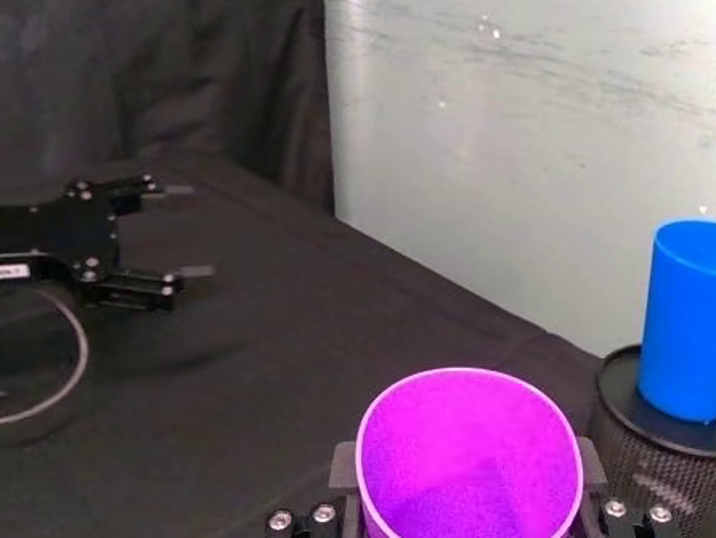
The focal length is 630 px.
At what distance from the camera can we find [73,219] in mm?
402

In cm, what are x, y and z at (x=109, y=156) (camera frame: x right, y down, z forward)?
(-32.1, -14.7, 85.3)

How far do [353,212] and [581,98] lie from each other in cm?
51.7

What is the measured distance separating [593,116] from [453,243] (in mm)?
319

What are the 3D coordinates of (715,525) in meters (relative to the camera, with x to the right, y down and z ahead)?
(0.174, 0.126, 0.293)

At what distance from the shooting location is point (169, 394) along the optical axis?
17.53 inches

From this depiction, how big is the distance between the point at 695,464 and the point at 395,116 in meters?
0.814

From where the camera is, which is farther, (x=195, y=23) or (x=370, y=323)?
(x=195, y=23)

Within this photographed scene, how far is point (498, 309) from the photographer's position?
1.799 ft

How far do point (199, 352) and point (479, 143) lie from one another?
555 mm

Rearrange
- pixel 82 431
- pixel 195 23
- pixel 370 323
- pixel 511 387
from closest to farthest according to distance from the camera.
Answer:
pixel 511 387, pixel 82 431, pixel 370 323, pixel 195 23

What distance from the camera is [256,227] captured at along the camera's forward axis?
0.686 metres

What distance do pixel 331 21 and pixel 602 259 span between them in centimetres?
59.8

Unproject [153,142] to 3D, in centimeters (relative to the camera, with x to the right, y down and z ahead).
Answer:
(-27.5, -17.2, 87.9)

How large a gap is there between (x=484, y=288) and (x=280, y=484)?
651 mm

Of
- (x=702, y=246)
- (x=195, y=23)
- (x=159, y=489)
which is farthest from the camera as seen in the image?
(x=195, y=23)

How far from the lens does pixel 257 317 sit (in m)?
0.533

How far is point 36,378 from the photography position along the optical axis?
457 mm

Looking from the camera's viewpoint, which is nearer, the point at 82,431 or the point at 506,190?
the point at 82,431

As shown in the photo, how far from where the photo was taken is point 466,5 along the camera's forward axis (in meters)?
0.838

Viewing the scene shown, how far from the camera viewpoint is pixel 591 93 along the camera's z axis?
0.735 m

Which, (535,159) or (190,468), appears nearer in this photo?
(190,468)

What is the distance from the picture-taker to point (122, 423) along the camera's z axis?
0.419m
